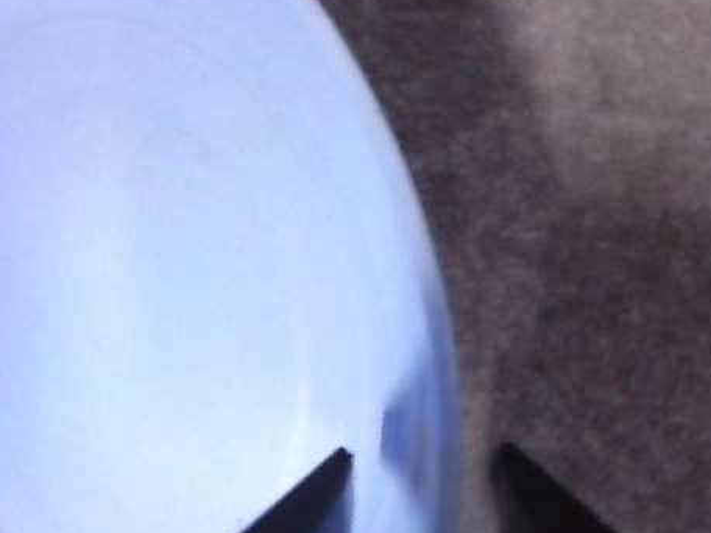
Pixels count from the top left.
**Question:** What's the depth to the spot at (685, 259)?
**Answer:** Approx. 100 millimetres

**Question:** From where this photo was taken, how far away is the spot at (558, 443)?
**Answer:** Approx. 113 millimetres

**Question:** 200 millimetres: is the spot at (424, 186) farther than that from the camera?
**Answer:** No

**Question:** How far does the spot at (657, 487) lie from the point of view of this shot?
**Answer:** Approx. 106 millimetres

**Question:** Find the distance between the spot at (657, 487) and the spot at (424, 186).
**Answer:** Approx. 62 millimetres

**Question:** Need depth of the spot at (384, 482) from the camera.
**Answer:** Approx. 128 millimetres

